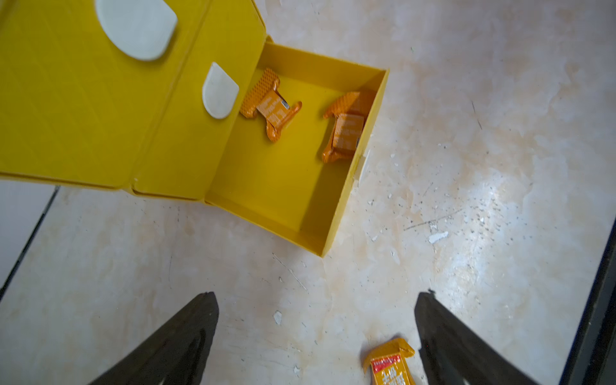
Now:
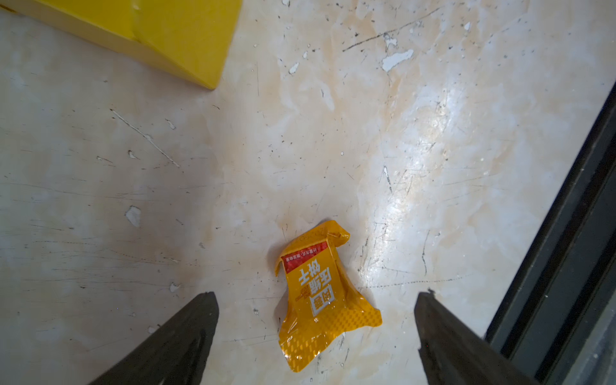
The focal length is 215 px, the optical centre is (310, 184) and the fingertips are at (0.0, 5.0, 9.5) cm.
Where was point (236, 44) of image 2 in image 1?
[342, 223]
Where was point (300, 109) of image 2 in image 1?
[378, 262]
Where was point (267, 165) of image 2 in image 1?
[358, 294]
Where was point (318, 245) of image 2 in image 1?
[394, 357]
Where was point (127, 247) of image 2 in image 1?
[271, 336]
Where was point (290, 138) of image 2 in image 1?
[372, 279]
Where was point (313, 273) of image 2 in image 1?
[391, 376]
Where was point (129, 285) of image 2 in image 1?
[269, 363]
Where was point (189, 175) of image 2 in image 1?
[312, 295]
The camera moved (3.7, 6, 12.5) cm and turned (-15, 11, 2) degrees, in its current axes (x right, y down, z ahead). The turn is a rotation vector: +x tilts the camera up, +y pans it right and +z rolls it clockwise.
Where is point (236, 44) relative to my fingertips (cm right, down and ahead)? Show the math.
Same point in image 1: (342, 223)
Lens distortion: small, but non-square pixels can throw off triangulation
Estimated depth ≈ 13.9 cm
Right of the camera ≈ -4.8 cm
Down from the camera ≈ -8.5 cm
Offset = (right, down, depth) − fingertips = (-4.8, -8.5, 13.9) − (0.0, 5.0, 9.5) = (-4.8, -13.5, 4.4) cm
Is that point where the fingertips would close? no
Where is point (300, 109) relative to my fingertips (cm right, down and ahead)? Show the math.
Same point in image 1: (378, 262)
Lens distortion: small, but non-square pixels can throw off triangulation
Estimated depth ≈ 14.2 cm
Right of the camera ≈ -0.7 cm
Down from the camera ≈ -4.6 cm
Offset = (right, down, depth) − fingertips = (-0.7, -4.6, 14.2) − (0.0, 5.0, 9.5) = (-0.7, -9.6, 4.7) cm
Is that point where the fingertips would close? no
